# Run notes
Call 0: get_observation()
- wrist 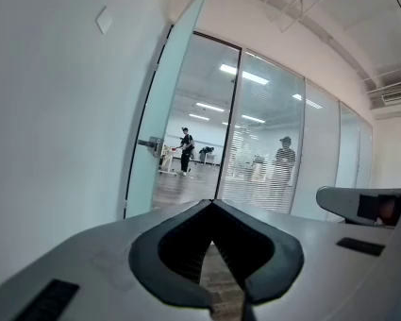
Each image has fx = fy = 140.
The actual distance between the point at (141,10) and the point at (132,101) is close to 70 centimeters.
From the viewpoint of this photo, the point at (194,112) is 135 centimeters away.
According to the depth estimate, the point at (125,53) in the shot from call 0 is 65 centimeters from the camera.
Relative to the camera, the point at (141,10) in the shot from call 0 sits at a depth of 54 centimeters.
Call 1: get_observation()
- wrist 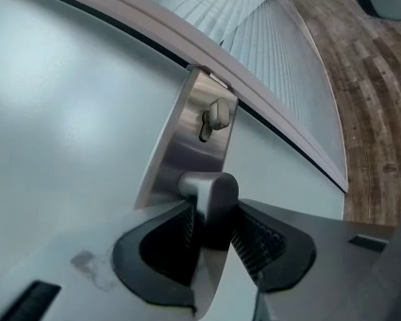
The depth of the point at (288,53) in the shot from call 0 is 145 centimeters.
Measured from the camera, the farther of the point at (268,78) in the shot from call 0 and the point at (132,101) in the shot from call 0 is the point at (268,78) in the shot from call 0.
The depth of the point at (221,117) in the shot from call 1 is 13 centimeters.
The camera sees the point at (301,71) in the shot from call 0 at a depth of 152 centimeters.
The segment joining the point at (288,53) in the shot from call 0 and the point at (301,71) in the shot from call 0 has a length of 32 centimeters.
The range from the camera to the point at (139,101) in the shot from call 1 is 15 centimeters.
